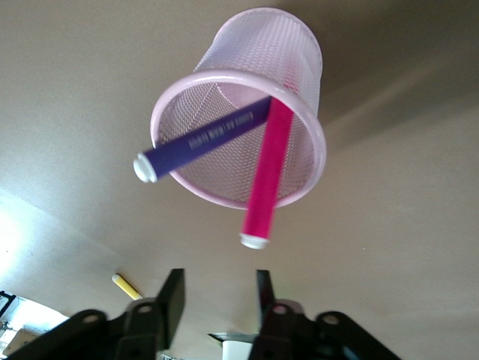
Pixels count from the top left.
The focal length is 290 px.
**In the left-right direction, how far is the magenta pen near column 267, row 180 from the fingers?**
2.4 cm right, roughly.

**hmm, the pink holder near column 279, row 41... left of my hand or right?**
Right, as far as I can tell.

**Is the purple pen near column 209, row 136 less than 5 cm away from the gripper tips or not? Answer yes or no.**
No.

